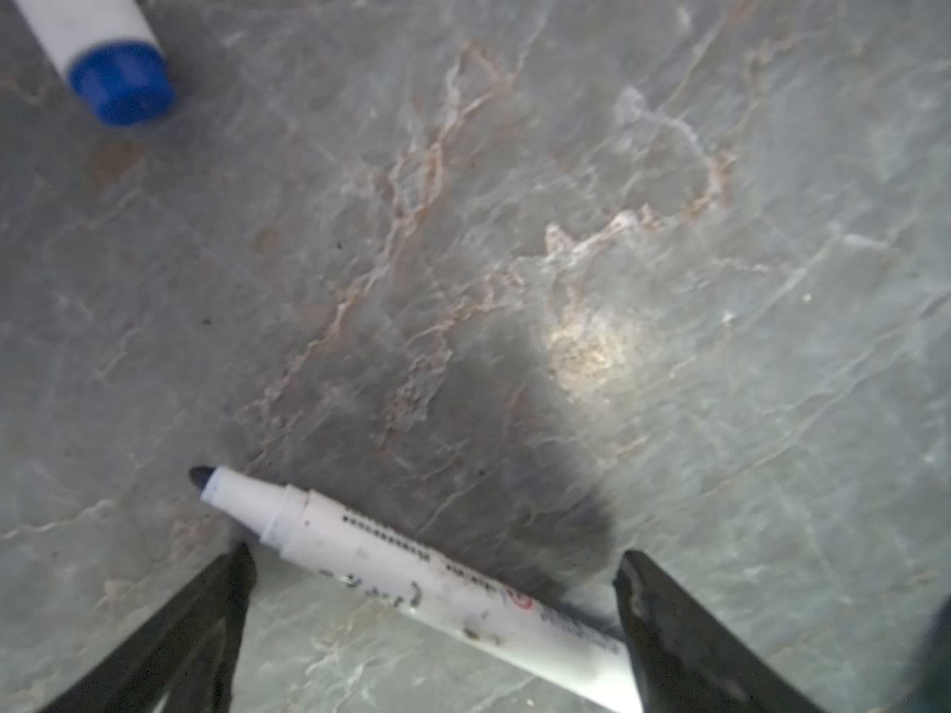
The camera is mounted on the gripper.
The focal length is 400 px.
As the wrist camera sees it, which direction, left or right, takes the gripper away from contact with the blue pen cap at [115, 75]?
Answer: right
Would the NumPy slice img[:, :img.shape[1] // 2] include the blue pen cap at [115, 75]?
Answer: yes
